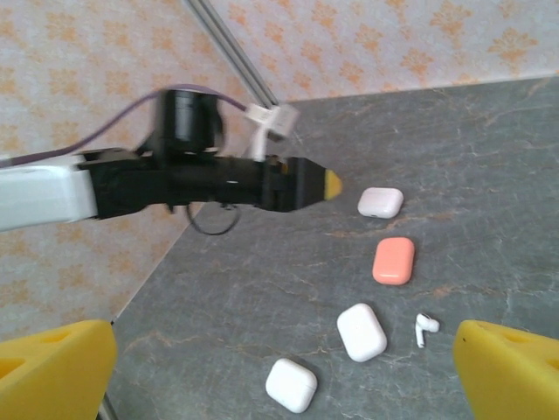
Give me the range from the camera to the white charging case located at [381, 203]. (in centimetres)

I'd say 45.9 cm.

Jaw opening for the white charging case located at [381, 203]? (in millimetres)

Maybe 57 mm.

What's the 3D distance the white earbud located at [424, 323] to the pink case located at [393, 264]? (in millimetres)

My estimate is 73 mm.

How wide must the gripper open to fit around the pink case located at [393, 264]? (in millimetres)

Somewhere near 44 mm.

